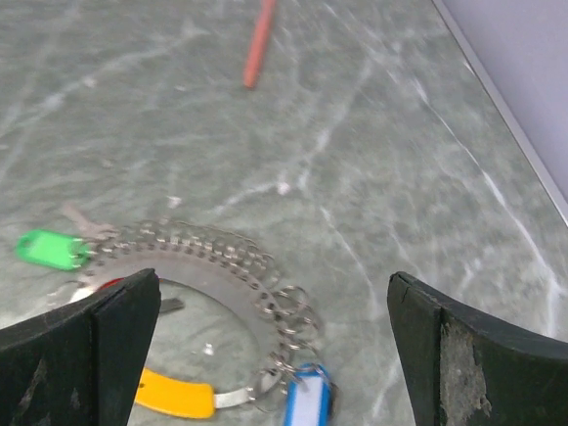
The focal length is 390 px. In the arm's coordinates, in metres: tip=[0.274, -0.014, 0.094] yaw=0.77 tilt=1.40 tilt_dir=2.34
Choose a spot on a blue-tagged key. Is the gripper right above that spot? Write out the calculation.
Blue-tagged key: pixel (310, 392)
Spot straight below the gripper: (278, 335)
Gap right in the image ≈ 0.018 m
Gap up in the image ≈ -0.032 m
Image right, in the arm's axes = (cos(yaw), sin(yaw)) = (cos(0.77), sin(0.77)) = (0.718, 0.696)
Image up, in the arm's axes = (-sin(yaw), cos(yaw)) = (-0.696, 0.718)
Move = gap right × image right + gap up × image up = 0.018 × (0.718, 0.696) + (-0.032) × (-0.696, 0.718) = (0.035, -0.010) m
Target = tip + move = (0.274, -0.014) + (0.035, -0.010) = (0.309, -0.024) m
Distance to move = √(0.035² + (-0.010)²) = 0.036 m
Lined up (within 0.02 m)? 0.036 ≥ 0.02, so no
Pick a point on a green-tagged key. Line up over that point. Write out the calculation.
Green-tagged key: pixel (49, 249)
Spot straight below the gripper: (278, 335)
Gap right in the image ≈ -0.149 m
Gap up in the image ≈ 0.051 m
Image right, in the arm's axes = (cos(yaw), sin(yaw)) = (cos(0.77), sin(0.77)) = (0.718, 0.696)
Image up, in the arm's axes = (-sin(yaw), cos(yaw)) = (-0.696, 0.718)
Move = gap right × image right + gap up × image up = -0.149 × (0.718, 0.696) + 0.051 × (-0.696, 0.718) = (-0.142, -0.067) m
Target = tip + move = (0.274, -0.014) + (-0.142, -0.067) = (0.132, -0.081) m
Distance to move = √((-0.142)² + (-0.067)²) = 0.157 m
Already lined up (within 0.02 m)? 0.157 ≥ 0.02, so no
